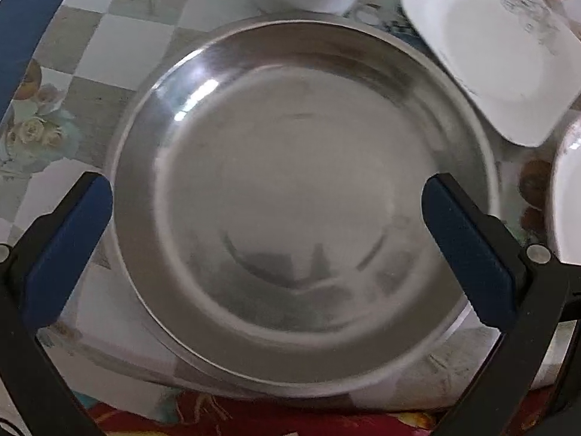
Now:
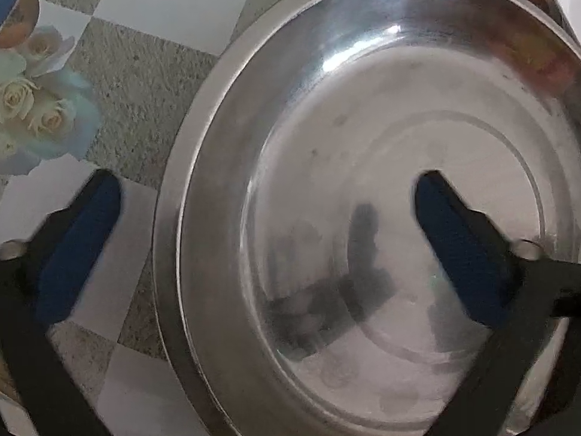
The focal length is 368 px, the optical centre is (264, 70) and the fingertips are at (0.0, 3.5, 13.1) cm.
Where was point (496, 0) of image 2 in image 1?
[333, 29]
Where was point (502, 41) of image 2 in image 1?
[348, 57]
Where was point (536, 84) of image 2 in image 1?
[386, 85]
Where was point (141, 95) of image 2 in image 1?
[103, 120]
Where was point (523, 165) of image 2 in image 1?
[371, 148]
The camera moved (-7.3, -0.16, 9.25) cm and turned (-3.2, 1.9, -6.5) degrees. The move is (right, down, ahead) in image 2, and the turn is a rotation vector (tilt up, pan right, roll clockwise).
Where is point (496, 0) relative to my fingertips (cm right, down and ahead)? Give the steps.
Match in image 1: (333, 29)
Lens distortion: too large to triangulate
Estimated depth ≈ 15.6 cm
Right of the camera ≈ 11.6 cm
Down from the camera ≈ -3.5 cm
Offset = (right, down, depth) - fingertips = (11.6, -3.5, 15.6) - (0.0, 3.5, 13.1) = (11.6, -7.0, 2.5) cm
Between the fingers? no
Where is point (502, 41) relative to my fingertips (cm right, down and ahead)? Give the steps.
Match in image 1: (348, 57)
Lens distortion: too large to triangulate
Estimated depth ≈ 16.4 cm
Right of the camera ≈ 12.6 cm
Down from the camera ≈ -1.5 cm
Offset = (right, down, depth) - fingertips = (12.6, -1.5, 16.4) - (0.0, 3.5, 13.1) = (12.6, -5.0, 3.3) cm
Between the fingers? no
